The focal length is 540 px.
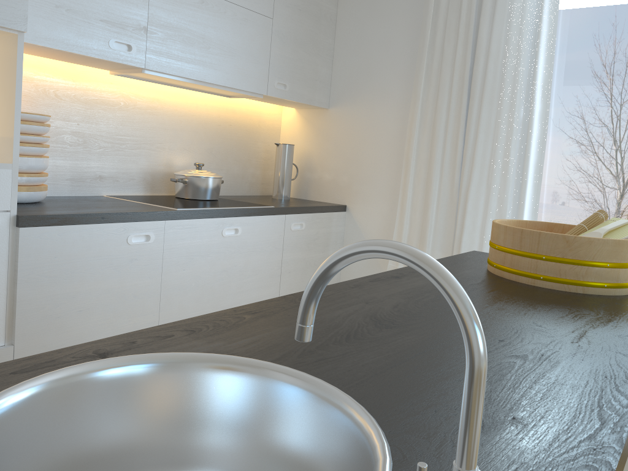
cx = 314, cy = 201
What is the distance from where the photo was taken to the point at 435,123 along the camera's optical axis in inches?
117

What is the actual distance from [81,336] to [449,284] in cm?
200

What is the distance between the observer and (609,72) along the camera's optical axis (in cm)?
262

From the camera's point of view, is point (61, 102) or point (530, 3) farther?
point (530, 3)

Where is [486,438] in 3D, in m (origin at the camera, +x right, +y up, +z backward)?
(0.18, -0.24, -0.55)

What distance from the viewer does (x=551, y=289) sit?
1331 mm

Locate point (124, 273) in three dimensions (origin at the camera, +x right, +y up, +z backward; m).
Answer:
(-0.76, -0.29, -2.16)

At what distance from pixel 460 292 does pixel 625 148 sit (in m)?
2.66

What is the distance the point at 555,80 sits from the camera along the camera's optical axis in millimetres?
2771

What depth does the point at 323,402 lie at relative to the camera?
2.06 ft

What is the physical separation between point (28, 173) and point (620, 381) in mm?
2124

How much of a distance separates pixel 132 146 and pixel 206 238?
0.71 m

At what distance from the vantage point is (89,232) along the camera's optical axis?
6.63 feet

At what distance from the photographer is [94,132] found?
104 inches

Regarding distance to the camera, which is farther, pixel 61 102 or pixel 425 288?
pixel 61 102

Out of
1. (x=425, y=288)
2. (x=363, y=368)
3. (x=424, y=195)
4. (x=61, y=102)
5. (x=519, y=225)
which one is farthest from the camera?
(x=424, y=195)

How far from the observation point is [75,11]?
82.2 inches

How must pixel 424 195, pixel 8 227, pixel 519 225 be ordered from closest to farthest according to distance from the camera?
1. pixel 519 225
2. pixel 8 227
3. pixel 424 195

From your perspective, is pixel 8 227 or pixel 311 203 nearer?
pixel 8 227

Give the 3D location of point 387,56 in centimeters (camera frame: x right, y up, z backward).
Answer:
(44, 86, -324)

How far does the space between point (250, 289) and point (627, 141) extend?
197 cm

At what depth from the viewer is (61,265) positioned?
76.7 inches

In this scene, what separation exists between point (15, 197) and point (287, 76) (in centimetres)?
172
